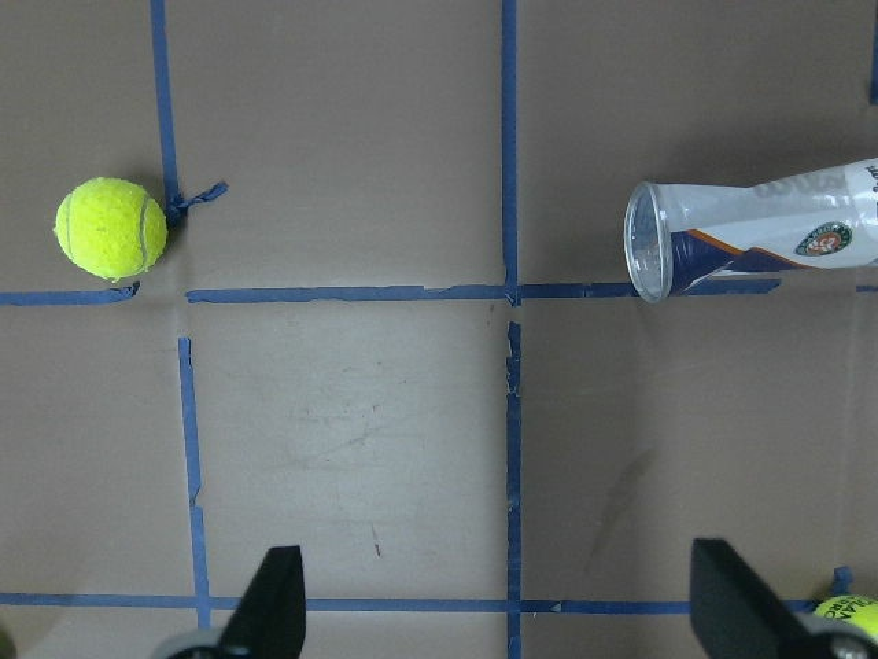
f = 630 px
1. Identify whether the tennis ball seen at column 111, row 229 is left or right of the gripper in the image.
Left.
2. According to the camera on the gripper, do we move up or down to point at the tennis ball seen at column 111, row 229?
Up.
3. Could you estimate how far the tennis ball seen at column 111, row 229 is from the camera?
40.0 cm.
